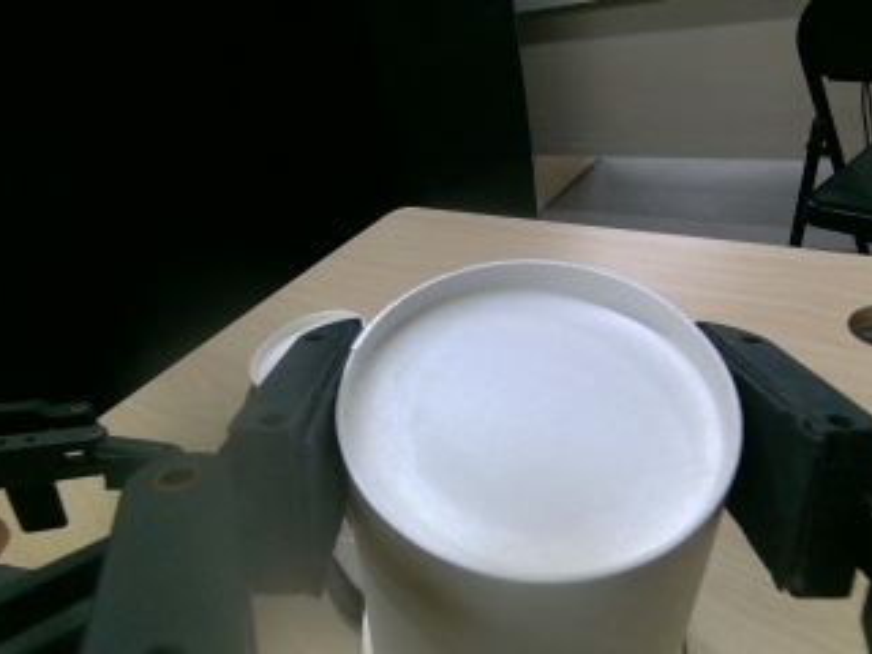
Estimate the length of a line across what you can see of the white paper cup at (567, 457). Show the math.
Physical span ≈ 4.9 cm
Edges: (344, 457), (737, 457)
Span in pixels = 737 - 344 = 393 px
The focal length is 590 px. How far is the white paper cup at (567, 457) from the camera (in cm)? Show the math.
Distance = focal length * physical span / span in pixels = 590 * 4.9 / 393 = 7.4 cm
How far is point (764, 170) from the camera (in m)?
1.899
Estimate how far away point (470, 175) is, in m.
1.411
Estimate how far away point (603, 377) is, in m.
0.084
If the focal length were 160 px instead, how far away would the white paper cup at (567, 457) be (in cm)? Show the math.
Distance = focal length * physical span / span in pixels = 160 * 4.9 / 393 = 2.0 cm
